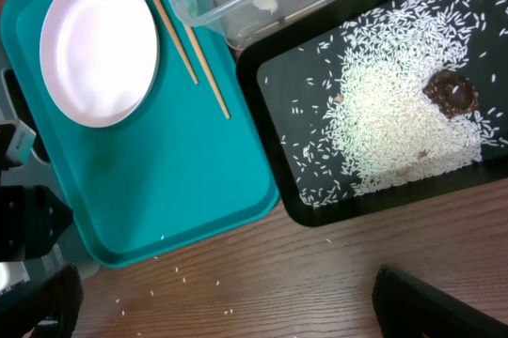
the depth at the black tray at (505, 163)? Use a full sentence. Along the camera's viewing axis, the black tray at (505, 163) is 25.6 centimeters out.
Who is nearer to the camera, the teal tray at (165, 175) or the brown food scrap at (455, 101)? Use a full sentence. The teal tray at (165, 175) and the brown food scrap at (455, 101) differ in depth, and the closer of them is the brown food scrap.
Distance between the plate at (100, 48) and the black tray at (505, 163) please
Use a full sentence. The black tray at (505, 163) lies at a distance from the plate at (100, 48) of about 45.1 centimeters.
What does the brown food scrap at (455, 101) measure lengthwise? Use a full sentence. Measured along its longest side, the brown food scrap at (455, 101) is about 4.4 centimeters.
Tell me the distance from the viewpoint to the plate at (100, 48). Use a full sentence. Along the camera's viewing axis, the plate at (100, 48) is 39.5 centimeters out.
